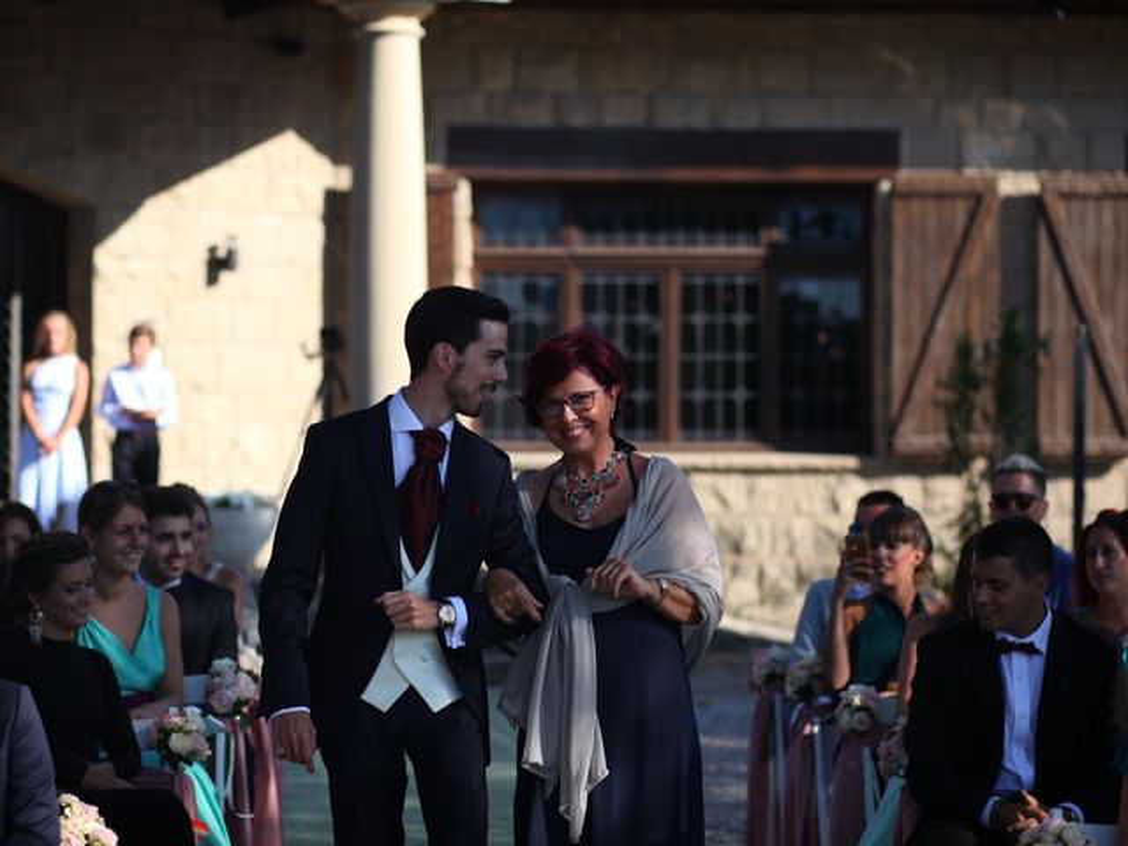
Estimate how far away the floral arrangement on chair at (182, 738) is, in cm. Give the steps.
Edge pixels: (173, 707), (173, 769)
Physical size ≈ 17.9 cm
Apparent size = 769 - 707 = 62 px
Focal length ≈ 3340 px
Depth = focal length × physical size / apparent size = 3340 × 17.9 / 62 = 964.3 cm
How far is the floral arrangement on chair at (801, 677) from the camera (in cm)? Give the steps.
Edge pixels: (803, 658), (803, 702)
Physical size ≈ 14.7 cm
Apparent size = 702 - 658 = 44 px
Depth = focal length × physical size / apparent size = 3340 × 14.7 / 44 = 1115.9 cm
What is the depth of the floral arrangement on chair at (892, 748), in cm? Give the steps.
Edge pixels: (900, 717), (900, 776)
Physical size ≈ 16.4 cm
Apparent size = 776 - 717 = 59 px
Depth = focal length × physical size / apparent size = 3340 × 16.4 / 59 = 928.4 cm
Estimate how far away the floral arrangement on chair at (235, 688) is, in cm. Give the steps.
Edge pixels: (232, 660), (232, 717)
Physical size ≈ 18.2 cm
Apparent size = 717 - 660 = 57 px
Depth = focal length × physical size / apparent size = 3340 × 18.2 / 57 = 1066.5 cm
